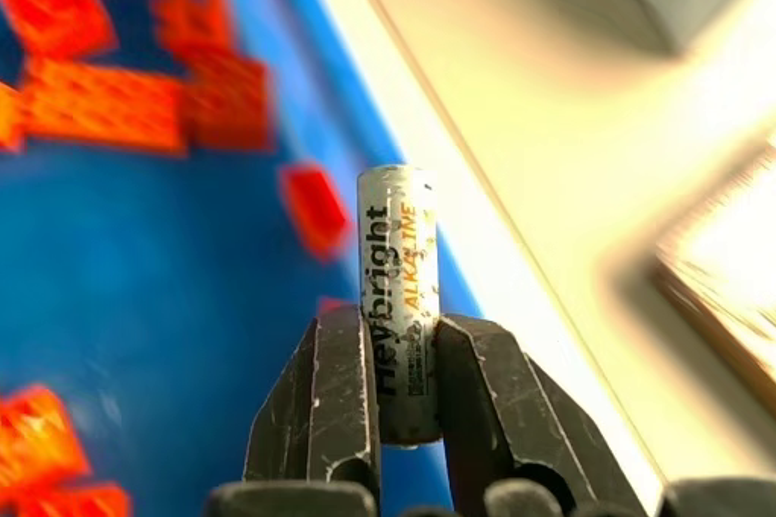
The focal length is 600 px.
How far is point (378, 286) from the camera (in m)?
0.107
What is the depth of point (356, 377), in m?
0.080
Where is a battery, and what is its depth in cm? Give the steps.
Position in the image: (397, 195)
Endpoints: (395, 166), (404, 445)
Apparent size = √((404 - 395)² + (445 - 166)²) = 279 px
True size ≈ 5.1 cm
Depth = focal length · true size / apparent size = 600 · 5.1 / 279 = 11.0 cm
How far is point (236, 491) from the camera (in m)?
0.063
